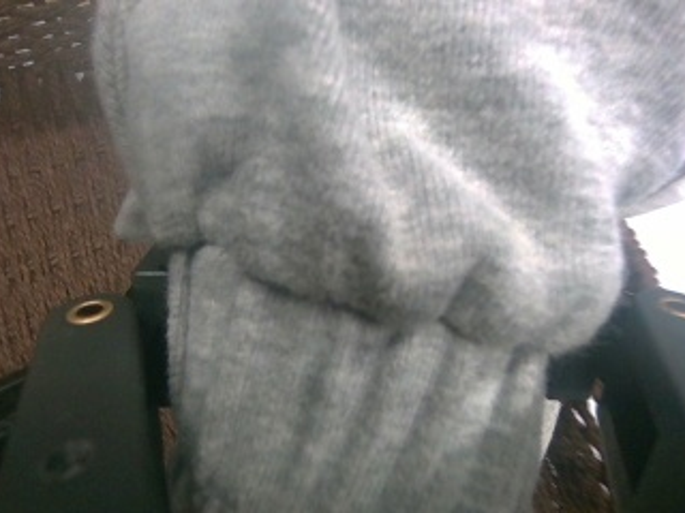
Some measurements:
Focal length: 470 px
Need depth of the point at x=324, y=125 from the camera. 6.8 centimetres.
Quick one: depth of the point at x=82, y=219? 22.7 centimetres.
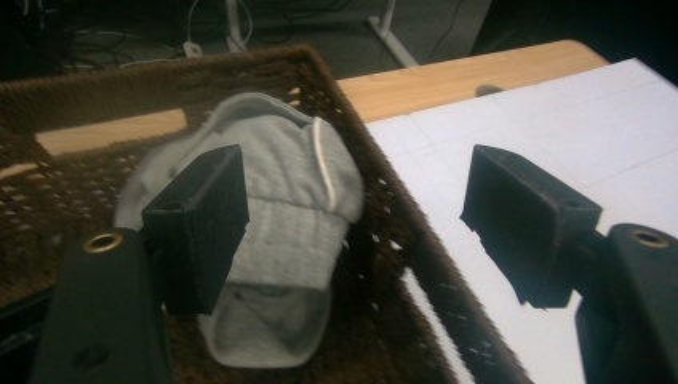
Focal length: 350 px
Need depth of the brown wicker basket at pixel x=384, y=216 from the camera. 18.4 centimetres.
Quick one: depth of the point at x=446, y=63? 48.4 centimetres.
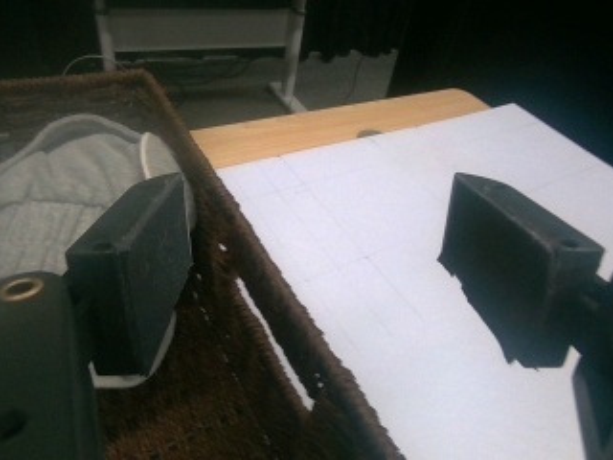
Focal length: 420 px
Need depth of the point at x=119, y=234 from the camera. 7.5 centimetres.
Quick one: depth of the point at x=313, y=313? 30.2 centimetres.
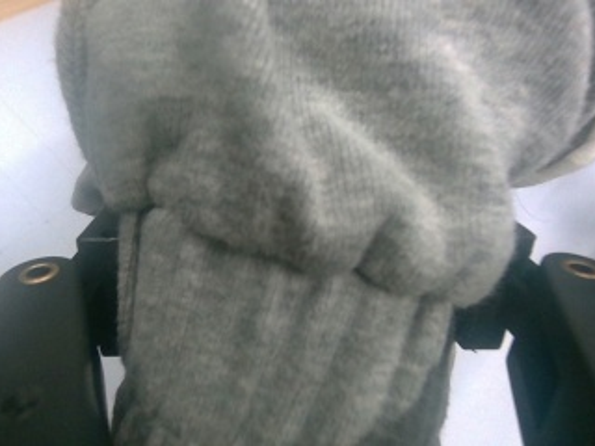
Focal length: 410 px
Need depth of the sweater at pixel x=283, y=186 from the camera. 6.5 centimetres.
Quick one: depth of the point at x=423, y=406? 7.5 centimetres.
